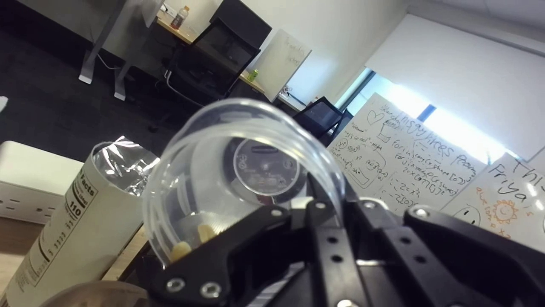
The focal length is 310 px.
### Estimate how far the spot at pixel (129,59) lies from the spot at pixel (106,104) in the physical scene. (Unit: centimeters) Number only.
94.6

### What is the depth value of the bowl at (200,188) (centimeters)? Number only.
17.5

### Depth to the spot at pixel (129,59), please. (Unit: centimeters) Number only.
333.0

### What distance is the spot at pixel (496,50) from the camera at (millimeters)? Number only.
3575

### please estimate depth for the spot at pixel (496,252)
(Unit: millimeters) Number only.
98

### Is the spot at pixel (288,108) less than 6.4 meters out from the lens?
yes

